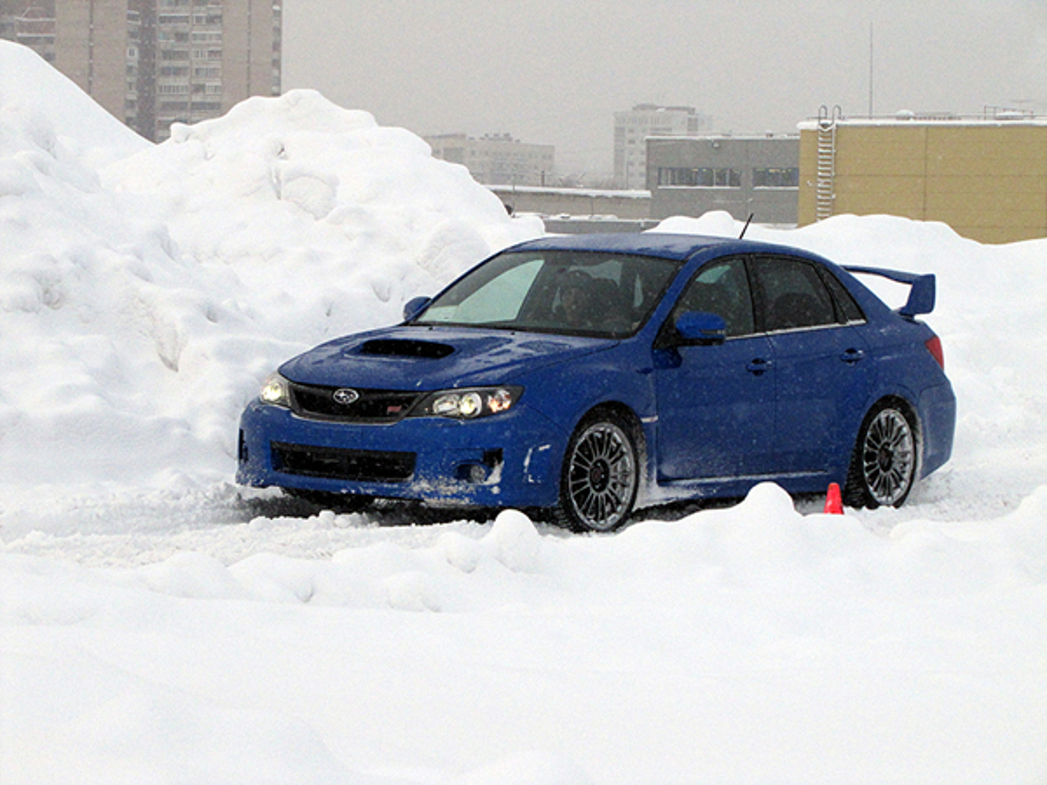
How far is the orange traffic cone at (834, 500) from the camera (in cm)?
1532.0
